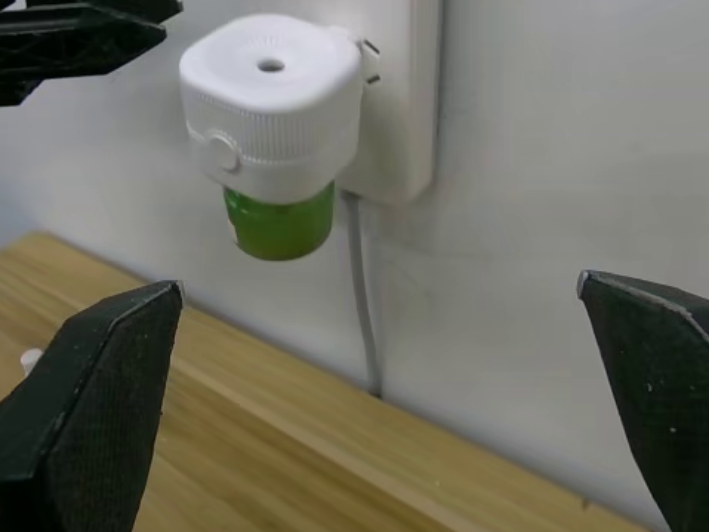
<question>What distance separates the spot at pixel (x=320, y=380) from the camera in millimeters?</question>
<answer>406</answer>
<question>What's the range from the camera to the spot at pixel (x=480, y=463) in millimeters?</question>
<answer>351</answer>
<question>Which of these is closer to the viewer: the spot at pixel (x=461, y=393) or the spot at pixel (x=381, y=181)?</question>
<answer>spot at pixel (x=381, y=181)</answer>
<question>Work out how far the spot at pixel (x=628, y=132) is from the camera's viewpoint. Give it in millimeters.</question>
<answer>213</answer>
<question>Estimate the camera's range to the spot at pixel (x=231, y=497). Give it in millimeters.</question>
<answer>340</answer>
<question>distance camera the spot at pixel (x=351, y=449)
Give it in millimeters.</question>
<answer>360</answer>
